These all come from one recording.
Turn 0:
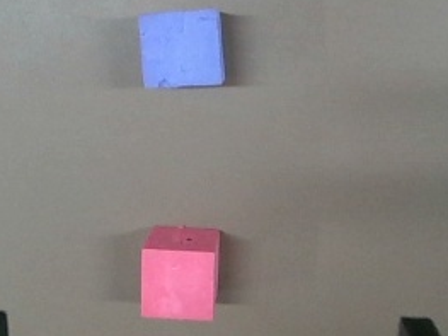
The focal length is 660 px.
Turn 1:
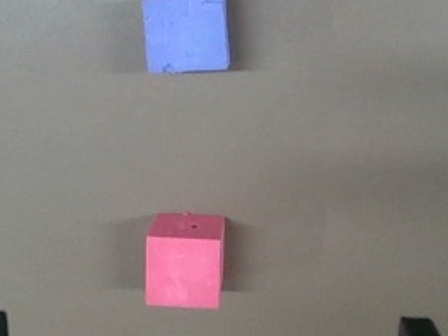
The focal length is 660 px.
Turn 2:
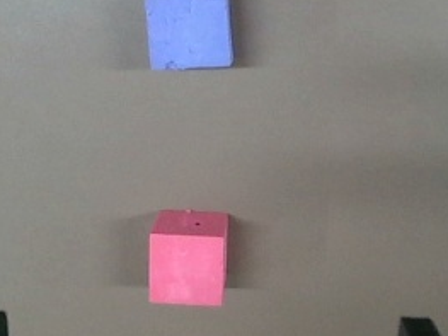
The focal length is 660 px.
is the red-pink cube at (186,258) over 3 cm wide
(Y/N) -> Y
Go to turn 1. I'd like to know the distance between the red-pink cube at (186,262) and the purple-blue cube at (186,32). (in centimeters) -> 18.3 cm
